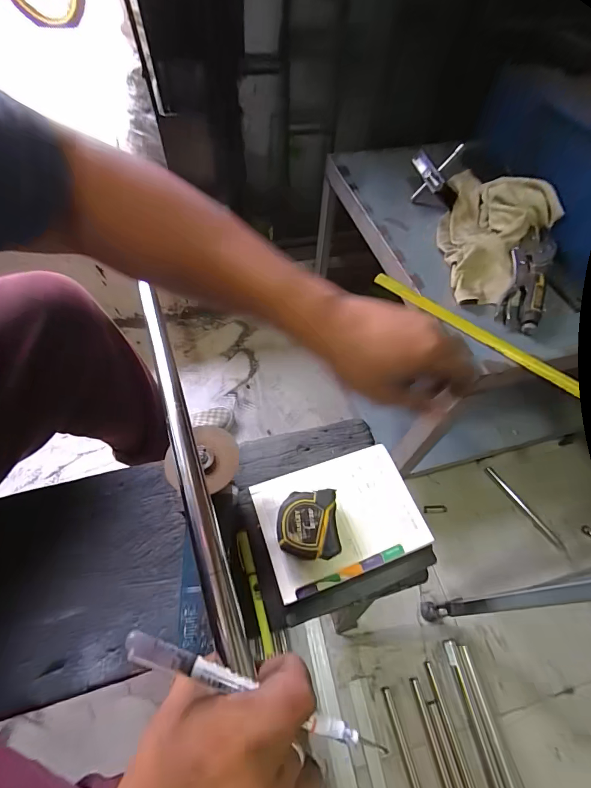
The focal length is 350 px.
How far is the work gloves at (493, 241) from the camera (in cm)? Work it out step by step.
Edge pixels: (499, 177), (499, 303)
Physical size ~ 20.0 cm
Size in the image = 303 - 177 = 126 px
Distance from the camera = focal length * physical size / size in the image = 350 * 20.0 / 126 = 55.6 cm
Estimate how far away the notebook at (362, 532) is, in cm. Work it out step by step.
Edge pixels: (266, 547), (408, 489)
Physical size ~ 20.6 cm
Size in the image = sqrt((408 - 266)**2 + (547 - 489)**2) = 153 px
Distance from the camera = focal length * physical size / size in the image = 350 * 20.6 / 153 = 47.1 cm
